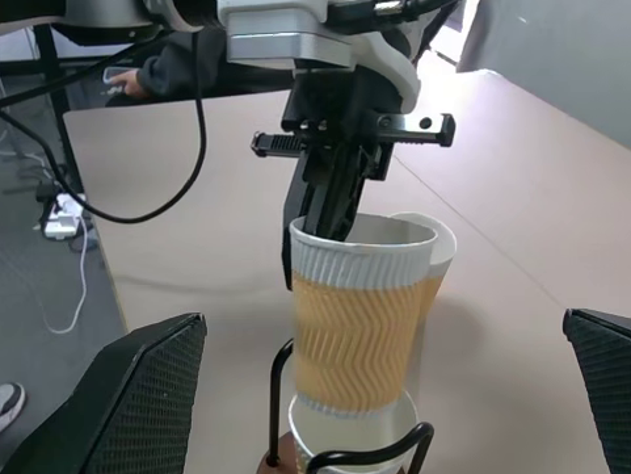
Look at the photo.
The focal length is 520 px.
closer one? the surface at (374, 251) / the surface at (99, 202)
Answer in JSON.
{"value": "surface at (374, 251)"}
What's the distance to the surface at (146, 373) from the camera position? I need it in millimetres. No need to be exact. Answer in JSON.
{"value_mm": 75}
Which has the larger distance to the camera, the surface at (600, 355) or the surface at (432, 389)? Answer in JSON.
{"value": "surface at (432, 389)"}
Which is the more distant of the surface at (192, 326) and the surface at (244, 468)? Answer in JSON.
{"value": "surface at (244, 468)"}
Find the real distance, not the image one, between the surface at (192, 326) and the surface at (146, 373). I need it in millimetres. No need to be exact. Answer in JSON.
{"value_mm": 21}
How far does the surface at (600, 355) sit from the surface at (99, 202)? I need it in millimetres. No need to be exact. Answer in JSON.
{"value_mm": 555}
